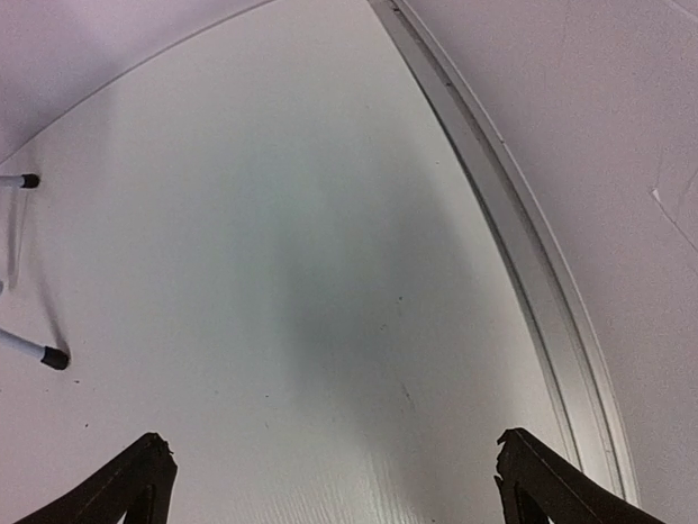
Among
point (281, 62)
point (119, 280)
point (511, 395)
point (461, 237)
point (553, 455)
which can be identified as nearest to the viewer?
point (553, 455)

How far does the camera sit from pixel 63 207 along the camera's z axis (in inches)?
14.31

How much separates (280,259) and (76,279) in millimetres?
229

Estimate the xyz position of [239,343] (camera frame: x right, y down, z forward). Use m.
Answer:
(-0.082, 0.061, 0.278)

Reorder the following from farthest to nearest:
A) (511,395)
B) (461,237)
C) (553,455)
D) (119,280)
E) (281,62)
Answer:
(281,62), (119,280), (461,237), (511,395), (553,455)

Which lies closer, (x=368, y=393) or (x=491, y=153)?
(x=368, y=393)

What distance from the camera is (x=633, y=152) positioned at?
0.495 feet

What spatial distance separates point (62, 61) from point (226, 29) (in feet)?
0.771

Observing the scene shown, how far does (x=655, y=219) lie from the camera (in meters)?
0.150

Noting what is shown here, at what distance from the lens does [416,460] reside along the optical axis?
23.3 centimetres

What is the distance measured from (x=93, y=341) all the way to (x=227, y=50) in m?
0.344

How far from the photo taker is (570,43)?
0.162 metres

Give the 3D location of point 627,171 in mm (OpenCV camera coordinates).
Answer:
(145, -47, 162)

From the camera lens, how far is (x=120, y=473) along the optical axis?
0.222 feet

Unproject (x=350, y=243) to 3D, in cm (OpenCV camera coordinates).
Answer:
(0.1, -1.4, 28.6)

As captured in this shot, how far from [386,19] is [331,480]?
1.438 ft

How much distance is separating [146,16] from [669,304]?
578 mm

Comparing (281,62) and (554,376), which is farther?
(281,62)

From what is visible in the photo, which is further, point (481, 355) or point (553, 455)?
point (481, 355)

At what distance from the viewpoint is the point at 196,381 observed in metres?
0.275

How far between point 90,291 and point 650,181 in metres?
0.441

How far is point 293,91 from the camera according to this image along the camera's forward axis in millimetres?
342

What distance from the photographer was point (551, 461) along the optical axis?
7.2 cm
